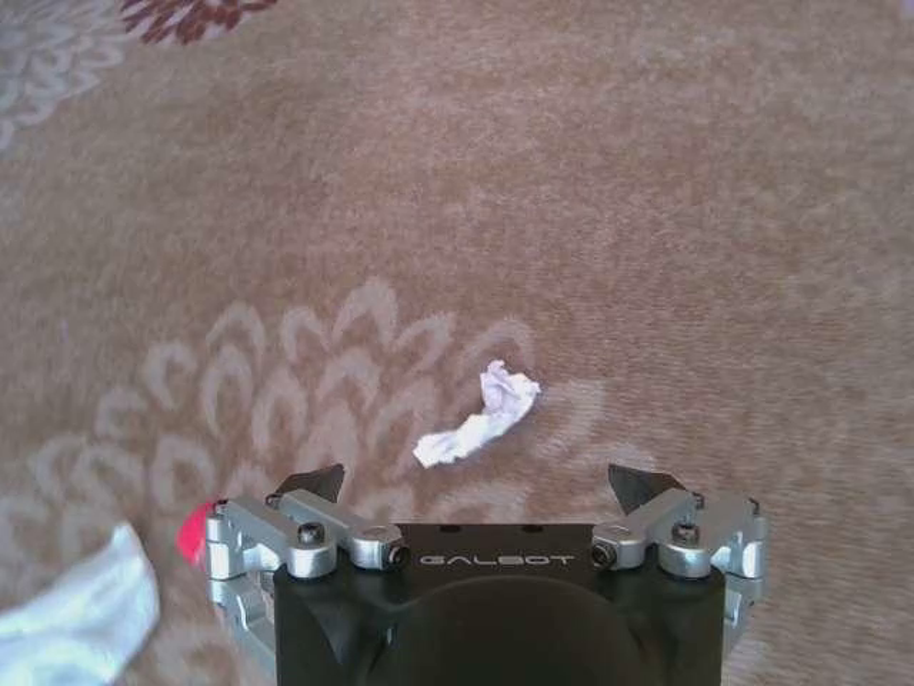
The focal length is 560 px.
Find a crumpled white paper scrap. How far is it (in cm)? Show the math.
Position in the image: (480, 420)
Opposite edges: (439, 463), (522, 373)
Span in pixels = sqrt((522 - 439)**2 + (463 - 373)**2) = 122 px
Physical span ~ 6.9 cm
Depth = focal length * physical span / span in pixels = 560 * 6.9 / 122 = 31.7 cm
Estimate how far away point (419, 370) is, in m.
0.340
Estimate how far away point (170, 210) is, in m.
0.448
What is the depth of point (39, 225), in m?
0.470
